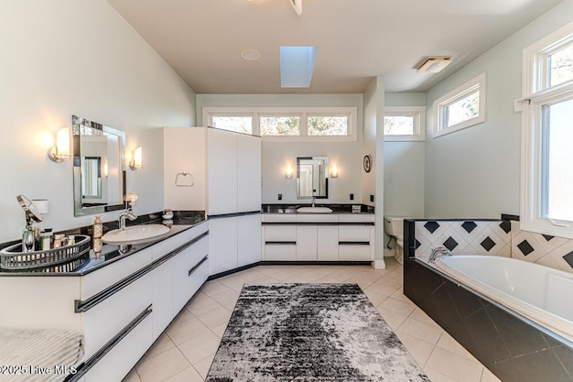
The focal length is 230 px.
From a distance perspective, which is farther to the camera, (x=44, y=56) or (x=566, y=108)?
(x=566, y=108)

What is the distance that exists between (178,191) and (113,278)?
76.6 inches

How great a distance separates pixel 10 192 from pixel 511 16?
4.37 meters

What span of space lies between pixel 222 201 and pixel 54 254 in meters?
2.09

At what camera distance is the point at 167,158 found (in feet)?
10.3

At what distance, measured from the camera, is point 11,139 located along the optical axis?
133 cm

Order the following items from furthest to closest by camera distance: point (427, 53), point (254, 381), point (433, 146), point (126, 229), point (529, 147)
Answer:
1. point (433, 146)
2. point (427, 53)
3. point (529, 147)
4. point (126, 229)
5. point (254, 381)

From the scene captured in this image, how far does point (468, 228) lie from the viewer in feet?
8.96

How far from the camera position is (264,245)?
3.77 m

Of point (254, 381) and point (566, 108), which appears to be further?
point (566, 108)

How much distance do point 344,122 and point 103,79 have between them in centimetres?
363

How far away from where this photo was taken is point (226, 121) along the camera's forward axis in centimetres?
436

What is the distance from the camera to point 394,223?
3.90 meters

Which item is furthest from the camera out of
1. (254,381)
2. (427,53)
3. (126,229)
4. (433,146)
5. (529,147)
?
(433,146)

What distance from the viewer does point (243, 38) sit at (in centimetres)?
260

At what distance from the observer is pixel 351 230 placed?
375 centimetres

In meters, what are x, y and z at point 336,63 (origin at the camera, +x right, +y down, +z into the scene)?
(0.69, -1.77, 3.19)

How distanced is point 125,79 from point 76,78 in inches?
24.6

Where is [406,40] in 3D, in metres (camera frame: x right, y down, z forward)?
(1.41, -1.77, 2.70)

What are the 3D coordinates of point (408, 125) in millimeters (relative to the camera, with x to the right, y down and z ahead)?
(2305, -1245, 4321)

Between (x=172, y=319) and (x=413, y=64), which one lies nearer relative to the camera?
(x=172, y=319)

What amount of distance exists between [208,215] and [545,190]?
3.83 m

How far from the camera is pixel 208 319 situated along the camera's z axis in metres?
2.25
